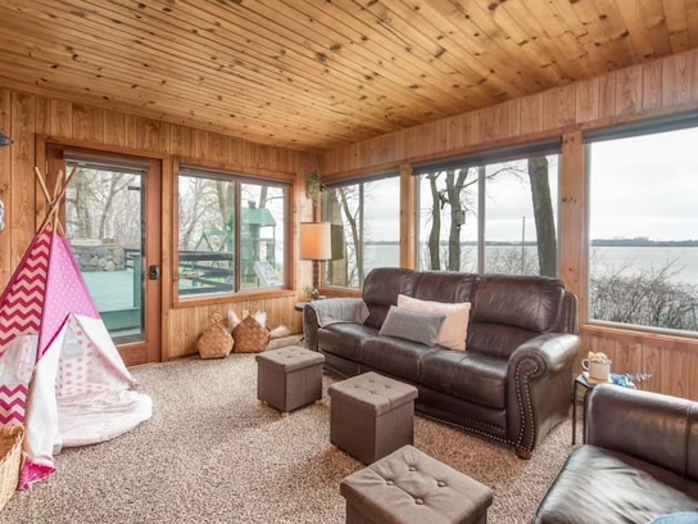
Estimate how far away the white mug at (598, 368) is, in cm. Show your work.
Edge pixels: (582, 366), (611, 366)
Physical size ≈ 17.0 cm
Size in pixels = 611 − 582 = 29 px
Focal length ≈ 380 px
Distance = focal length × physical size / size in pixels = 380 × 17.0 / 29 = 222.8 cm
